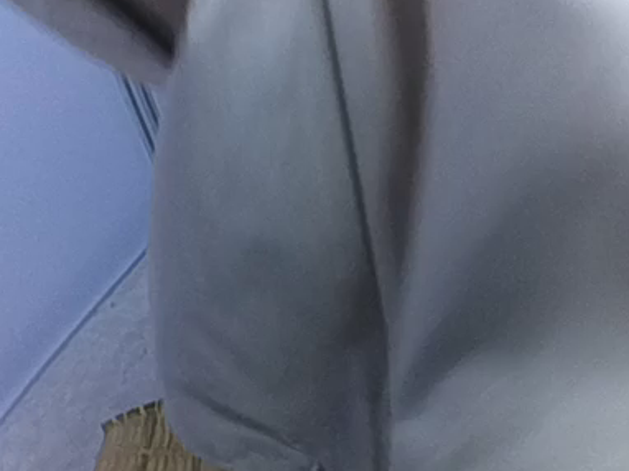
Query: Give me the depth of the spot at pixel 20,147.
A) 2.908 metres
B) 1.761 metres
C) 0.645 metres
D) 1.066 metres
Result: C) 0.645 metres
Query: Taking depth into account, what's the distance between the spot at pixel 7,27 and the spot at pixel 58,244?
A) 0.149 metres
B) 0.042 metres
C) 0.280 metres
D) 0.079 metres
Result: C) 0.280 metres
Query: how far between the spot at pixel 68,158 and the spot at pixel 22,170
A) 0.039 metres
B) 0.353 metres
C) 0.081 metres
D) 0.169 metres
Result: C) 0.081 metres
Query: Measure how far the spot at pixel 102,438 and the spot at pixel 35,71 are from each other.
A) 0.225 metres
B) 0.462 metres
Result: B) 0.462 metres
